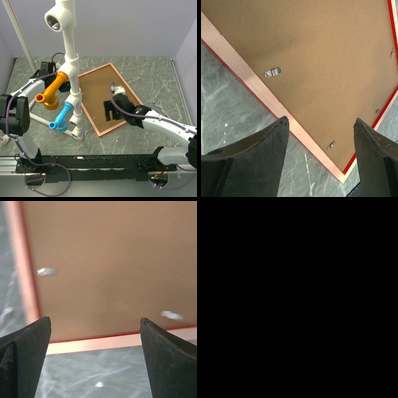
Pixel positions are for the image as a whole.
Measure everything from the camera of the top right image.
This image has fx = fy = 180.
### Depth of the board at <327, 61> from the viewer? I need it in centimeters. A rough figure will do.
Maybe 28 cm.

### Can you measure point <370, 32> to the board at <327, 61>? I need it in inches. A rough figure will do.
5 in or so.

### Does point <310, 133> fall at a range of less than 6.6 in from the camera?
Nope.

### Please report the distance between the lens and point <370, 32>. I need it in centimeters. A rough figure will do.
Roughly 33 cm.

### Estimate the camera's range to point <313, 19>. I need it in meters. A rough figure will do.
It's 0.24 m away.

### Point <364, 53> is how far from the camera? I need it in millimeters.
It's about 330 mm away.

